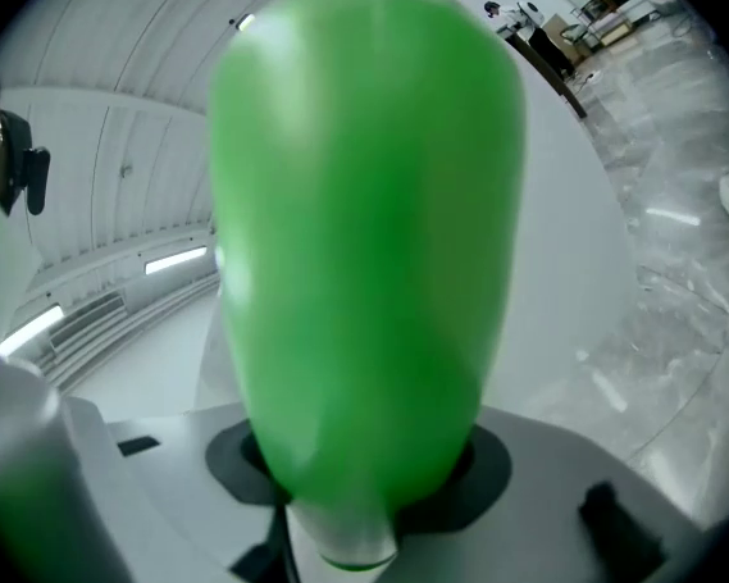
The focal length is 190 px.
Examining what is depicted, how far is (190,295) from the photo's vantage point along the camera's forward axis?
9.950 ft

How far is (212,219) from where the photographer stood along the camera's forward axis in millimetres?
2656

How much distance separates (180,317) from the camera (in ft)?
9.151

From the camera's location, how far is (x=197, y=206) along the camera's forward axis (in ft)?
7.706

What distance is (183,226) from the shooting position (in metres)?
2.284

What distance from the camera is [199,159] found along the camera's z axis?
5.827 feet

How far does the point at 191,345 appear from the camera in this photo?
264.3 cm

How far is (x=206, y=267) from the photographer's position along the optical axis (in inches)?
136.52
